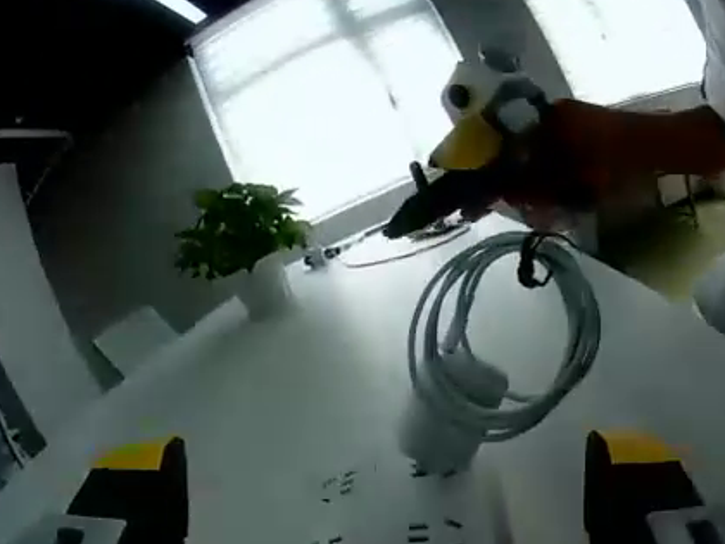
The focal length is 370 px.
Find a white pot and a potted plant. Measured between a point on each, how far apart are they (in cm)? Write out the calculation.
White pot: pixel (263, 289), depth ~ 87.2 cm
Potted plant: pixel (247, 223), depth ~ 82.8 cm
Gap in the image plane ~ 16.0 cm
Depth gap = 87.2 - 82.8 = 4.4 cm
Total distance = sqrt(gap in the image plane**2 + depth gap**2) = sqrt(16.0**2 + 4.4**2) = 16.6 cm
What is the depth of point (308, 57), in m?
2.14
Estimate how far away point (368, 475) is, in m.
0.17
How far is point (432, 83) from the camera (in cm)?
214.6
